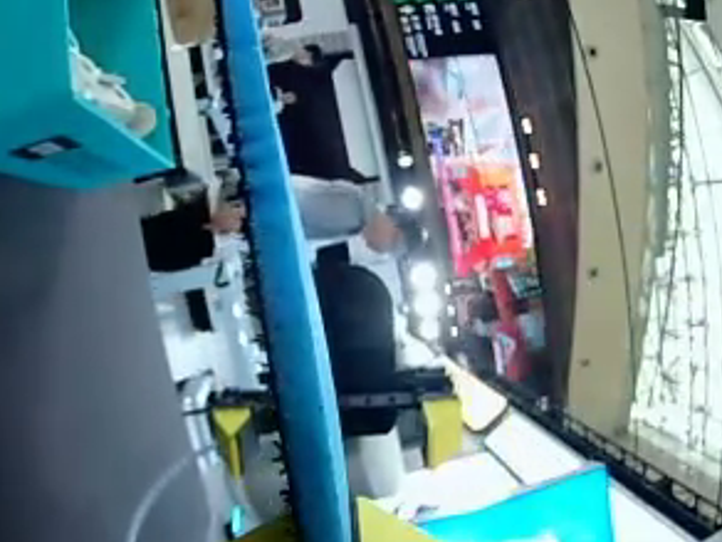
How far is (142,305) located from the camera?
0.84m

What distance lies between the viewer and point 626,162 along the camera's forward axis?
574.4 cm

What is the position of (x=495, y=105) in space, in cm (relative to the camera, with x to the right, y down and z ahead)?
(184.4, -227.4, 675.6)

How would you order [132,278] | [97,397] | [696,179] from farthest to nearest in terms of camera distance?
[696,179] → [132,278] → [97,397]

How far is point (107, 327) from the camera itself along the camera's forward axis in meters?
0.66

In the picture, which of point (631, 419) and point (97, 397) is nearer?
point (97, 397)

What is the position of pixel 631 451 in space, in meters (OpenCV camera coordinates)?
(3.066, 1.981, 5.072)

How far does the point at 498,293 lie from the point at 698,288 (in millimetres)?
2645

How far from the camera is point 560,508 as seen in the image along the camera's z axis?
4.469 ft

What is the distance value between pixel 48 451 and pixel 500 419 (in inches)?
223.32

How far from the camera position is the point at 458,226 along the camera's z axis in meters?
6.78

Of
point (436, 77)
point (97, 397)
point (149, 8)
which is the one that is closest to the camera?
point (97, 397)

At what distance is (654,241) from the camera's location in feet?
18.69

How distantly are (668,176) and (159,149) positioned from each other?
6312mm

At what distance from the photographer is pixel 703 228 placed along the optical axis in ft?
16.57

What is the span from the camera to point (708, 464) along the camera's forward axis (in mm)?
4158

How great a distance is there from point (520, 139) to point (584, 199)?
141.4cm

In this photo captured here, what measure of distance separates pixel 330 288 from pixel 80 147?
0.28 m

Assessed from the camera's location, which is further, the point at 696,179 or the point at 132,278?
the point at 696,179

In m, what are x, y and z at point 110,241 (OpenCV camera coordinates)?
(-0.382, -0.049, 0.735)

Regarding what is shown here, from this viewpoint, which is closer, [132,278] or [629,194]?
[132,278]

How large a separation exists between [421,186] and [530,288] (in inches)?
77.97

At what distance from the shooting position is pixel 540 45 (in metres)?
6.04
